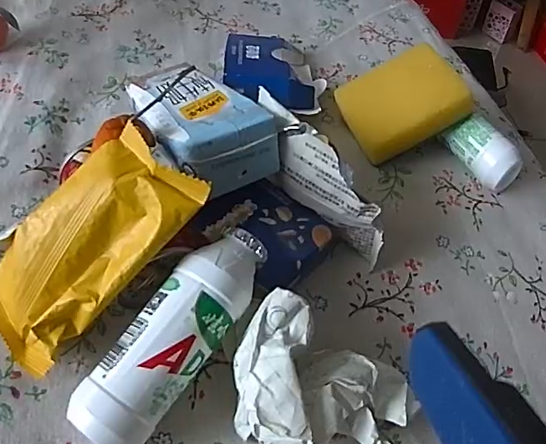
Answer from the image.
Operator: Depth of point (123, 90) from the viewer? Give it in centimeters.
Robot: Around 37.1 centimeters.
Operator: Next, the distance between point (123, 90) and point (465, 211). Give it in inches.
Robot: approx 10.5 inches
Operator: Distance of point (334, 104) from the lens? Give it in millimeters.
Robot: The camera is 391 millimeters from point (334, 104).
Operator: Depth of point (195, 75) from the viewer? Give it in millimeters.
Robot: It's about 321 millimeters away.
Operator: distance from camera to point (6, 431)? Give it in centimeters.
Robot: The depth is 20.2 centimeters.
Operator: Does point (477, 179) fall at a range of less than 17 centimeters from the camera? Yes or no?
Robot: No.
